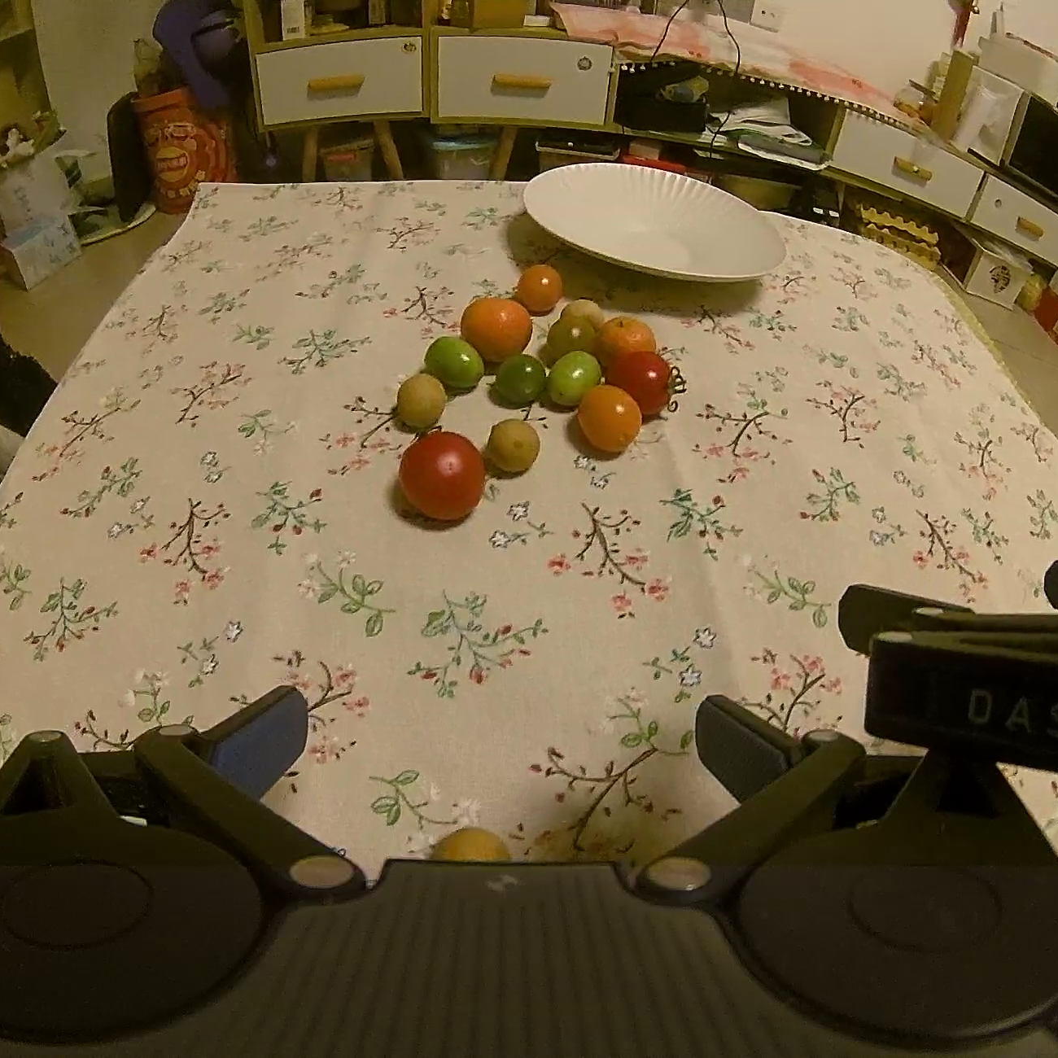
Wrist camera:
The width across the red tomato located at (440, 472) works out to four centimetres.
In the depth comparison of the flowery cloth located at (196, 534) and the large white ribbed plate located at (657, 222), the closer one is the flowery cloth.
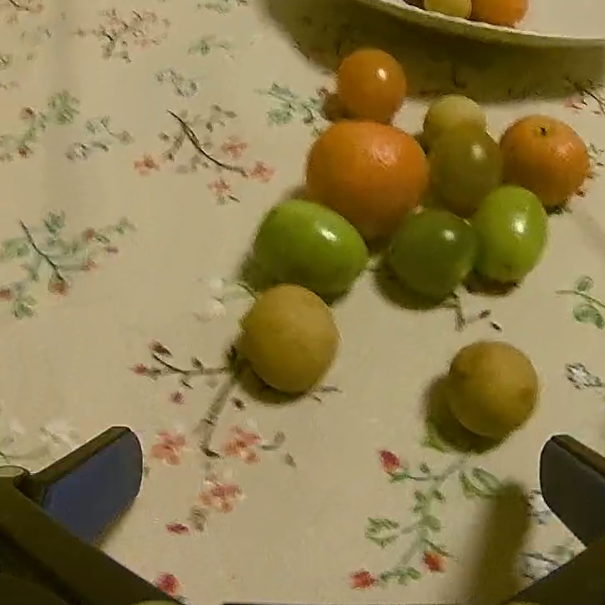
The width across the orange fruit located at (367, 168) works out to four centimetres.
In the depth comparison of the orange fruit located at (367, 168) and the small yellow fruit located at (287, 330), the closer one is the small yellow fruit.
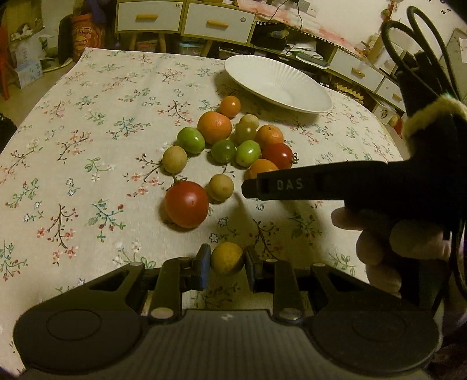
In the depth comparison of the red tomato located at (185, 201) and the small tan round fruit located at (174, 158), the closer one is the red tomato.
